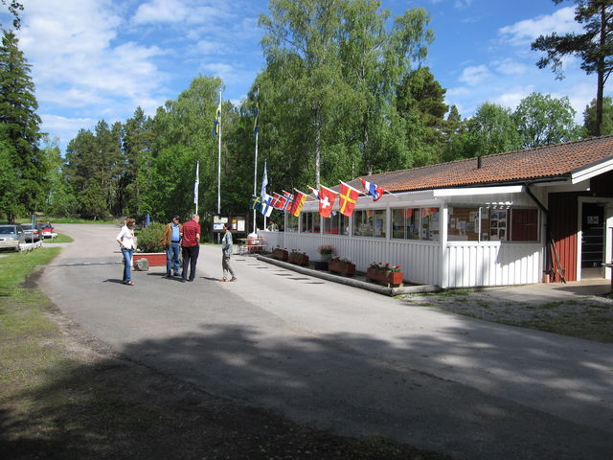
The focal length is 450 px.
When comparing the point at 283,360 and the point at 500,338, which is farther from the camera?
the point at 500,338

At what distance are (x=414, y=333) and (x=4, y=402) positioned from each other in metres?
5.47

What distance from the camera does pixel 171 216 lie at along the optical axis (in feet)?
157

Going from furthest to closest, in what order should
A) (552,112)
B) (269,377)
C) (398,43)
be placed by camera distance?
1. (552,112)
2. (398,43)
3. (269,377)

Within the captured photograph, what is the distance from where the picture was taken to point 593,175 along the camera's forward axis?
11359 mm

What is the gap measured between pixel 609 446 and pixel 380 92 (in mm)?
31572

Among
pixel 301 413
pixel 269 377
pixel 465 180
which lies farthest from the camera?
pixel 465 180

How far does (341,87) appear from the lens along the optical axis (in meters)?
29.8

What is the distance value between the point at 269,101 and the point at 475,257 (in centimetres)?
2740

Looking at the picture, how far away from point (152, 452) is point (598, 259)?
14853 mm

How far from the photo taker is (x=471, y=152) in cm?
4591

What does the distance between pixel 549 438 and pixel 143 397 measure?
11.8ft

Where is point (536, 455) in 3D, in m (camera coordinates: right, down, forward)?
(1.68, 1.65, 3.31)

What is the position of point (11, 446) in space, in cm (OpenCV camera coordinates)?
(-219, 160, 336)

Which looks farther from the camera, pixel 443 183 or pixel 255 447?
pixel 443 183

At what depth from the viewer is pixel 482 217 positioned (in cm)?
1229

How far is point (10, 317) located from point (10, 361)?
290 centimetres

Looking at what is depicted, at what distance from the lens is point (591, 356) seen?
6031mm

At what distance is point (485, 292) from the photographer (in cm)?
1178

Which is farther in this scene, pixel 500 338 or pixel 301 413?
pixel 500 338

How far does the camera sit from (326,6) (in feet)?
101

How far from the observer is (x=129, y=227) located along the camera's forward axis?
12.6 meters

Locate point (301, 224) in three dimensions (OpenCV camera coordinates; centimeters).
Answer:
(-25, -25, 2136)
